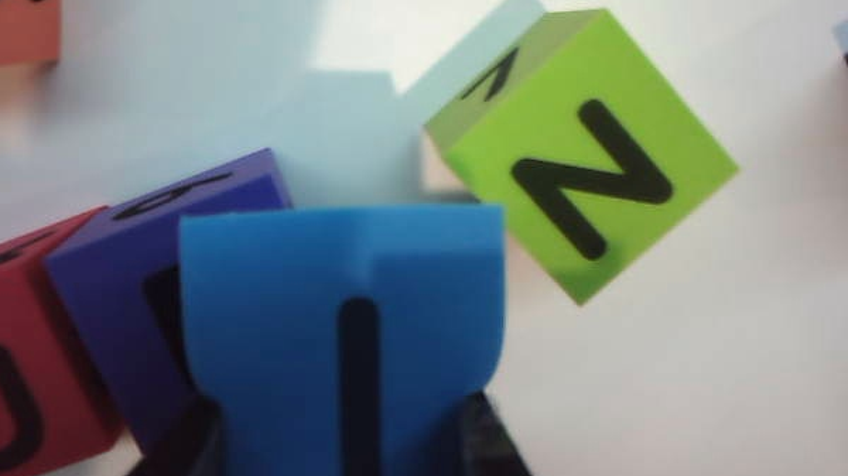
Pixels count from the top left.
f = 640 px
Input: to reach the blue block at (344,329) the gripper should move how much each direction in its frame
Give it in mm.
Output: I can touch the blue block at (344,329) with my fingertips by moving 1 millimetre to the left, 8 millimetres up and 7 millimetres forward.
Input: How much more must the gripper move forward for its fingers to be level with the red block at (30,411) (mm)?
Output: The gripper's remaining advance to be level with the red block at (30,411) is 38 millimetres.
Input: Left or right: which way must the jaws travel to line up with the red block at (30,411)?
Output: The lateral correction needed for the red block at (30,411) is to the left.
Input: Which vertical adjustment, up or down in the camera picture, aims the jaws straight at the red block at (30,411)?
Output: For pointing at the red block at (30,411), the required shift in the wrist image is down.
